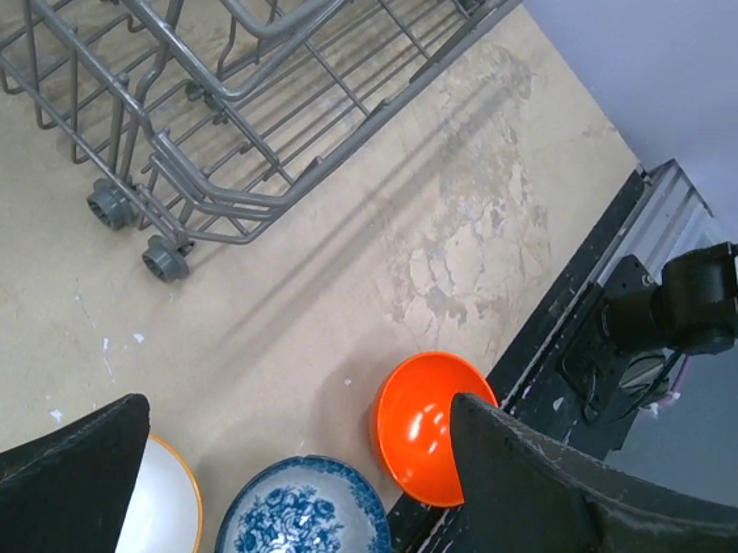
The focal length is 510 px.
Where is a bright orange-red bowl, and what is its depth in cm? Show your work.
Position in the image: (412, 409)
Opposite edges: (405, 492), (451, 354)
Size in the image = √((451 - 405)² + (492 - 354)²) = 145 px
Real size ≈ 11.0 cm
Depth = focal length · real size / size in the image = 510 · 11.0 / 145 = 38.7 cm
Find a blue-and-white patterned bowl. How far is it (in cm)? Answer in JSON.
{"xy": [303, 536], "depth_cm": 36.4}
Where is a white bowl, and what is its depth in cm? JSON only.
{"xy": [157, 544], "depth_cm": 30.9}
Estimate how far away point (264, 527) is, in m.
0.35
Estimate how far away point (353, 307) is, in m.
0.43
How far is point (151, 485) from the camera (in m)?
0.32
